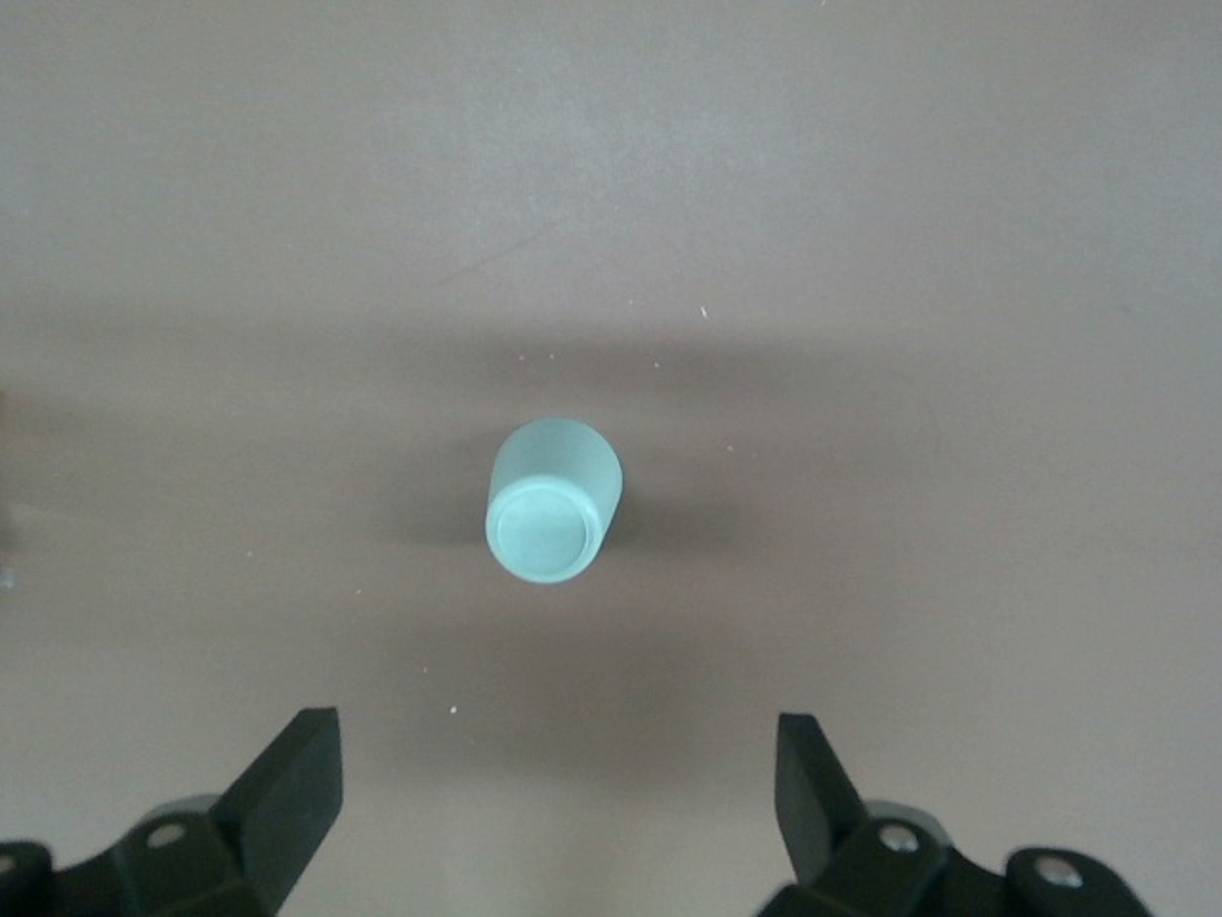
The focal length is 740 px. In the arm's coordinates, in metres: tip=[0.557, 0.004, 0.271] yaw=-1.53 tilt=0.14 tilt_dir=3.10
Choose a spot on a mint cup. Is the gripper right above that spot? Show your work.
Mint cup: pixel (558, 476)
Spot straight below the gripper: (596, 455)
Offset right in the image: about -0.017 m
Offset up in the image: about 0.002 m
Image right, in the arm's axes = (cos(yaw), sin(yaw)) = (cos(-1.53), sin(-1.53)) = (0.041, -0.999)
Image up, in the arm's axes = (-sin(yaw), cos(yaw)) = (0.999, 0.041)
Move = offset right * image right + offset up * image up = -0.017 * (0.041, -0.999) + 0.002 * (0.999, 0.041) = (0.001, 0.017) m
New position = tip + move = (0.557, 0.004) + (0.001, 0.017) = (0.558, 0.021) m
Length of the move = sqrt(0.001^2 + 0.017^2) = 0.017 m
Lined up (within 0.02 m)? 0.017 < 0.02, so yes
